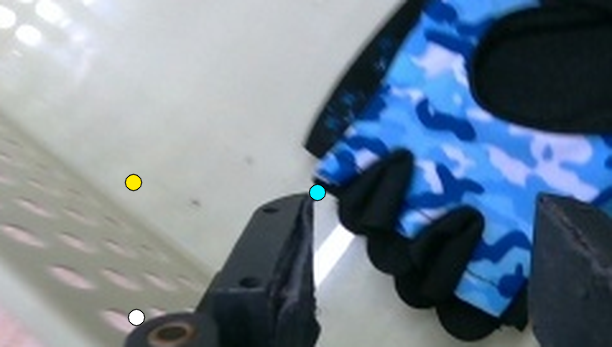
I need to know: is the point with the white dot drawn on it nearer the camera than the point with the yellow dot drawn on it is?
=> Yes.
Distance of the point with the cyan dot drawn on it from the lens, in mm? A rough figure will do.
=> 177
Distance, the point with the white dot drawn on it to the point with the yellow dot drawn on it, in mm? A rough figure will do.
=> 88
